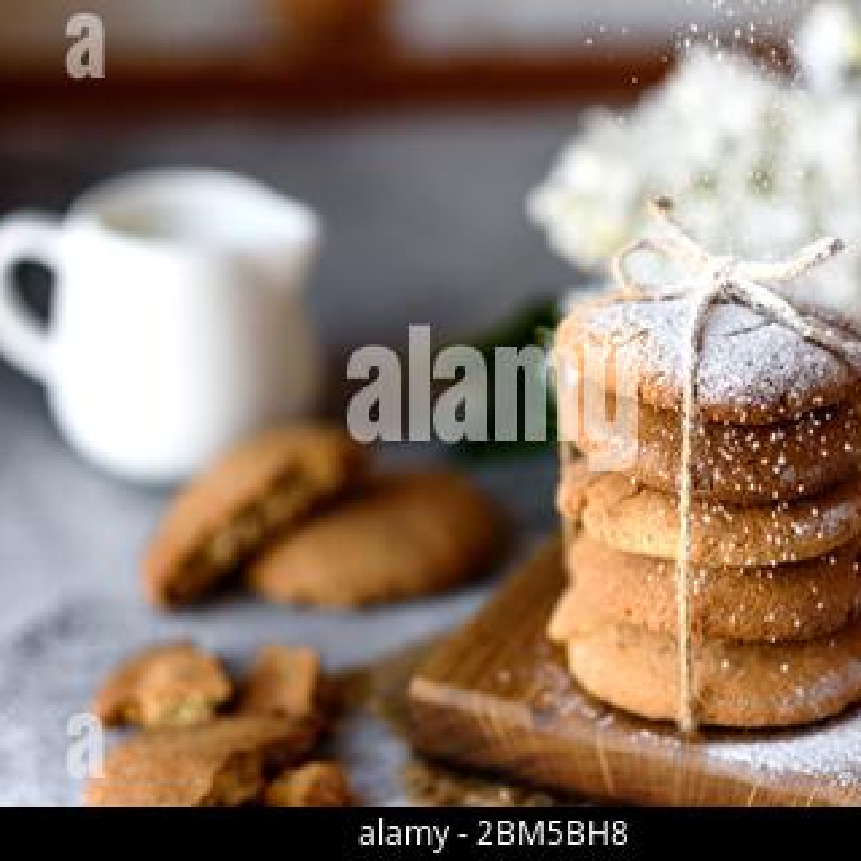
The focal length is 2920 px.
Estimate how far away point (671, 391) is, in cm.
59.7
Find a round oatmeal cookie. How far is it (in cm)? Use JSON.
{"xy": [717, 595], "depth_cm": 61.0}
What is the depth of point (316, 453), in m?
0.72
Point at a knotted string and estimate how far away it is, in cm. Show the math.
Pixel: (773, 310)
Endpoints: (671, 203), (692, 730)
Size in the image = sqrt((692 - 671)^2 + (730 - 203)^2) = 527 px
Real size ≈ 11.0 cm
Depth = focal length * real size / size in the image = 2920 * 11.0 / 527 = 60.9 cm
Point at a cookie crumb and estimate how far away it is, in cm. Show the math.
Pixel: (165, 690)
Endpoints: (92, 706), (227, 676)
Size in the image = sqrt((227 - 92)^2 + (706 - 676)^2) = 138 px
Real size ≈ 3.1 cm
Depth = focal length * real size / size in the image = 2920 * 3.1 / 138 = 65.6 cm
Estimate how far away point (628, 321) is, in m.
0.61
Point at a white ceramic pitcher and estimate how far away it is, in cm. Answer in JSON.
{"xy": [160, 316], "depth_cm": 74.5}
